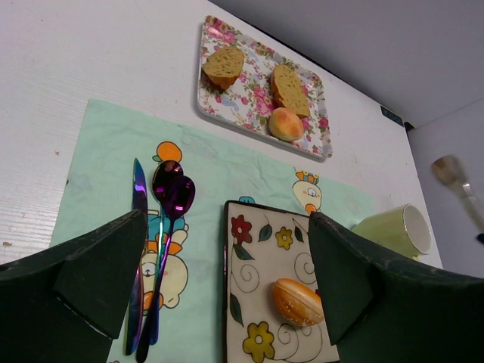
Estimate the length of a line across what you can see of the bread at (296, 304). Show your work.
Physical size ≈ 4.8 cm
Opposite edges: (286, 318), (308, 288)
Apparent size = √((308 - 286)² + (318 - 288)²) = 37 px
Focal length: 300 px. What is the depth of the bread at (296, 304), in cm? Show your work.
Distance from the camera = focal length × physical size / apparent size = 300 × 4.8 / 37 = 38.9 cm
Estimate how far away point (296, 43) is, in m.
0.689
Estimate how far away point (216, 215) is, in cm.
40.9
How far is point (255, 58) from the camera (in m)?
0.578
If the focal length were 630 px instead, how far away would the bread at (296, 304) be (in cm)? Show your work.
Distance from the camera = focal length × physical size / apparent size = 630 × 4.8 / 37 = 81.7 cm
